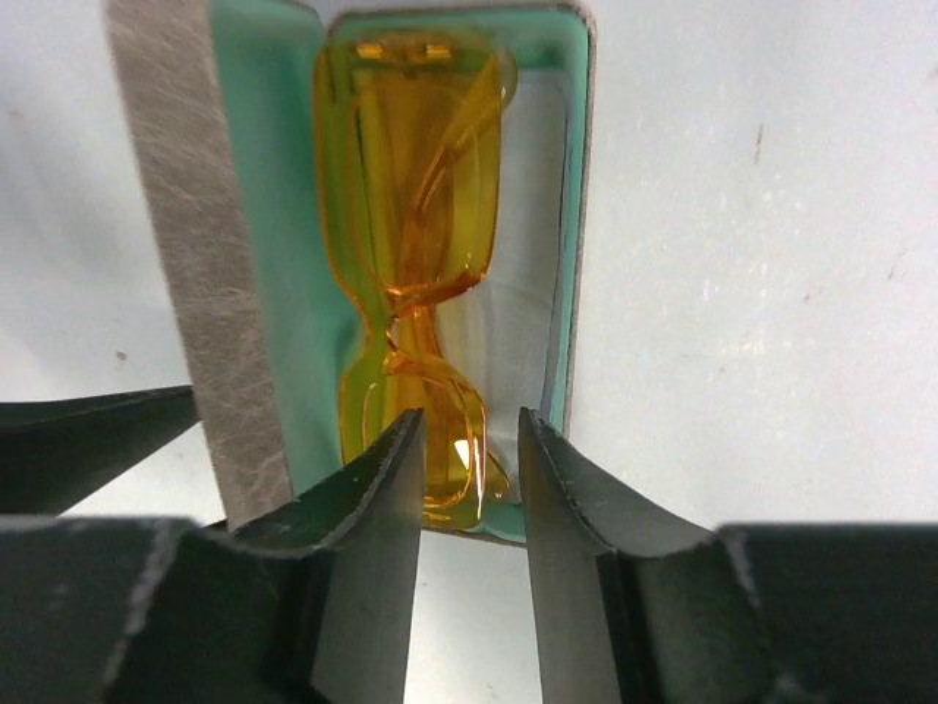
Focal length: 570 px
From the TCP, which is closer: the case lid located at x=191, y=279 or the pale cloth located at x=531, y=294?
pale cloth
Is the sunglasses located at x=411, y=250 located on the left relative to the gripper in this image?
yes
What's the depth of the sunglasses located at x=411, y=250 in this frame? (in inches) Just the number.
6.3
